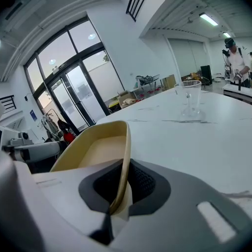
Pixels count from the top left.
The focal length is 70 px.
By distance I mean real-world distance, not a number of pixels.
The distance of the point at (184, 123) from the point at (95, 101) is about 2.85 meters.
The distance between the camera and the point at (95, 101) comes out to 2.55 meters.
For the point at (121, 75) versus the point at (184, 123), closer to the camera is the point at (184, 123).
